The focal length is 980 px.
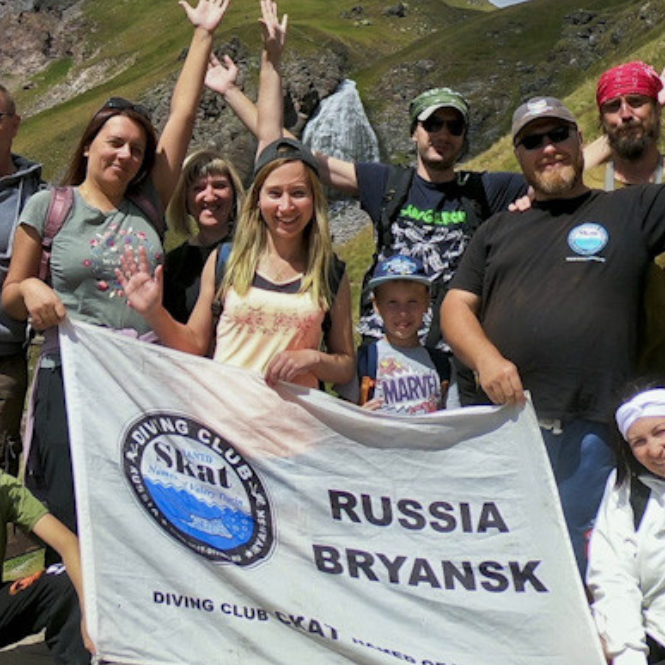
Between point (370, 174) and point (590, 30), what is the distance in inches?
2957

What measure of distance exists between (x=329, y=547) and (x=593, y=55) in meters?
69.2

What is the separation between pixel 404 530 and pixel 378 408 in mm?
791

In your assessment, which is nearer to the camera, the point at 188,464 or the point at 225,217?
the point at 188,464

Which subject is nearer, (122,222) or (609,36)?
(122,222)

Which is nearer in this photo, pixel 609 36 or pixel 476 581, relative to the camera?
pixel 476 581

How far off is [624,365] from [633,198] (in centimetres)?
80

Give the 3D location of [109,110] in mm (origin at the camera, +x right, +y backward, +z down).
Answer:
(-1258, -5433, -1245)

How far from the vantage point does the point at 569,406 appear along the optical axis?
474 centimetres

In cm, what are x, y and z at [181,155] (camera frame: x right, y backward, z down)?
(-90, -580, -106)

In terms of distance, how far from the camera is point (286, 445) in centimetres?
498

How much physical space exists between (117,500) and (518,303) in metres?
2.29

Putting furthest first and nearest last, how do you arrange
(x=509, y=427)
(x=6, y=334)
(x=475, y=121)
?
(x=475, y=121)
(x=6, y=334)
(x=509, y=427)

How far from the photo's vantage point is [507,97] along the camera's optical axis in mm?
64828

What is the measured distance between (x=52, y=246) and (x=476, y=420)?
240cm

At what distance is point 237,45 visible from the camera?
66613 millimetres

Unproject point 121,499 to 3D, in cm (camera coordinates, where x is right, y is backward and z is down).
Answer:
(-109, -524, 84)

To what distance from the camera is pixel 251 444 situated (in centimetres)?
501

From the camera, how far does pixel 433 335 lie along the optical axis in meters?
5.59

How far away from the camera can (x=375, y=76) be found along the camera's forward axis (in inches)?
2743

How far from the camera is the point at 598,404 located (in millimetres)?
4713

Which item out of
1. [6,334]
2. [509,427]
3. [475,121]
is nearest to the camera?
[509,427]

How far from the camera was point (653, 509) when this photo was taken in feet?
15.5
